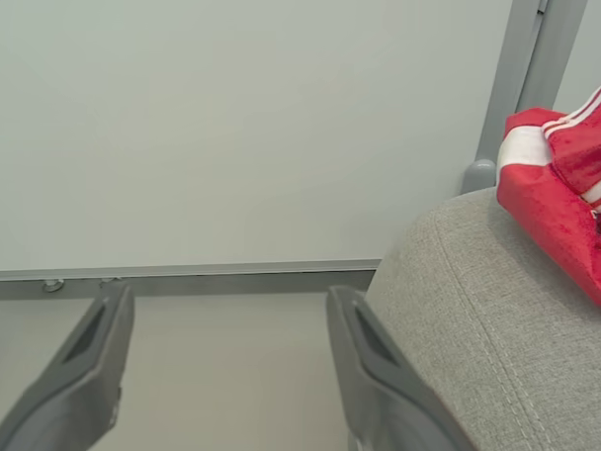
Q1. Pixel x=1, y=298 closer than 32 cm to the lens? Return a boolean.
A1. false

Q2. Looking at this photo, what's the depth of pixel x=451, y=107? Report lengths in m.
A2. Approximately 0.645 m.

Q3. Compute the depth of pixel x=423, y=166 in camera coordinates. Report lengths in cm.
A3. The depth is 68.6 cm.

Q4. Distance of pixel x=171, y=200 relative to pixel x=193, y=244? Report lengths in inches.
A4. Close to 3.3 in.

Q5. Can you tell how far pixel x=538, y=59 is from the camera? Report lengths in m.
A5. Depth: 0.630 m.

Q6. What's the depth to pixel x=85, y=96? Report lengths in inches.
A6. Around 22.9 in.

